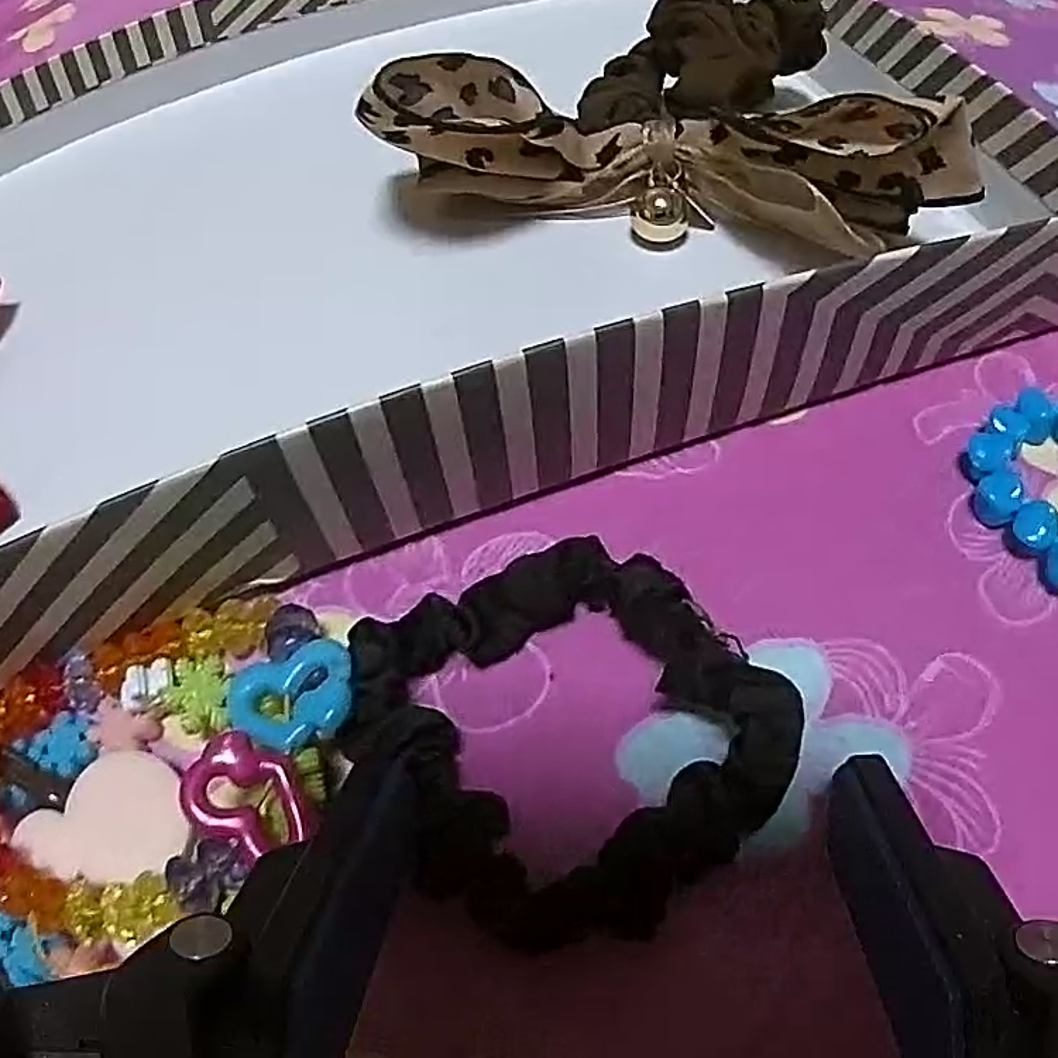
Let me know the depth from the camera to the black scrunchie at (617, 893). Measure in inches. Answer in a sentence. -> The z-distance from the camera to the black scrunchie at (617, 893) is 4.6in.
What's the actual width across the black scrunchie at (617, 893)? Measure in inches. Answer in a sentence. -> Side to side, the width of the black scrunchie at (617, 893) is about 2.4in.
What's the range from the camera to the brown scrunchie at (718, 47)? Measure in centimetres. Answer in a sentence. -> The range from the camera to the brown scrunchie at (718, 47) is 18.2cm.
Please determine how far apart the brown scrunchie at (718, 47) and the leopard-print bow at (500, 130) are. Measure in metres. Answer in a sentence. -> The 3D distance between the brown scrunchie at (718, 47) and the leopard-print bow at (500, 130) comes to 0.061m.
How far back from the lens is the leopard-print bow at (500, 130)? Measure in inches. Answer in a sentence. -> The leopard-print bow at (500, 130) lies at roughly 6.6in from the camera.
